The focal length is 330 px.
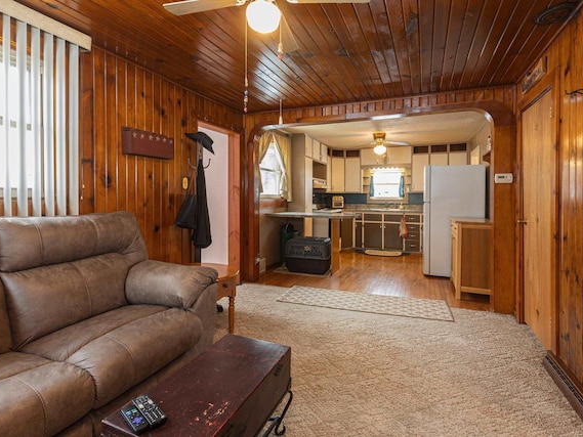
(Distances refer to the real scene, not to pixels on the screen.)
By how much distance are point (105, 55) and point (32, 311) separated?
1977 mm

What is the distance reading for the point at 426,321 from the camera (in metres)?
3.11

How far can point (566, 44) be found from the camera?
7.16ft

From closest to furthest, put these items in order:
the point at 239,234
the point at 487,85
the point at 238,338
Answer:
the point at 238,338 < the point at 487,85 < the point at 239,234

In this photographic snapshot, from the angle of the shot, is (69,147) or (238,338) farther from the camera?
(69,147)

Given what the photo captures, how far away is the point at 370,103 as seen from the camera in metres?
3.91

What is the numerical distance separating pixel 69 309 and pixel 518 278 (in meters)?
3.67

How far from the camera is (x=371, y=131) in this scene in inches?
228

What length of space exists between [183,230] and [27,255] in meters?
1.76

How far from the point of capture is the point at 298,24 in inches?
87.2

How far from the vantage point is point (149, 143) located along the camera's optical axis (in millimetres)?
2984

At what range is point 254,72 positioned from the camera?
3.08 m

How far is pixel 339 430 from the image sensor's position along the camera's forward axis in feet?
5.40

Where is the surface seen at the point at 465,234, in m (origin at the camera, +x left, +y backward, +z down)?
(-2.03, -3.82, 0.19)

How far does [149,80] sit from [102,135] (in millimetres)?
746

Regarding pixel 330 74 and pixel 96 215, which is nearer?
pixel 96 215

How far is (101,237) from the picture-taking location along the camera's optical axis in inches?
86.7

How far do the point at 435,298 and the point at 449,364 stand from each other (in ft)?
5.44

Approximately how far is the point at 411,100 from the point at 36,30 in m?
3.38

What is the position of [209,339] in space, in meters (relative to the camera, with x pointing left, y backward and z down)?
(0.54, -2.21, 0.80)

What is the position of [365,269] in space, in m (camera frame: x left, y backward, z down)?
(-1.22, -5.46, 0.85)

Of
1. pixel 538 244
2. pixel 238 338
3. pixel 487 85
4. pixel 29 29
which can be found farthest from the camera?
pixel 487 85

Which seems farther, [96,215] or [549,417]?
[96,215]
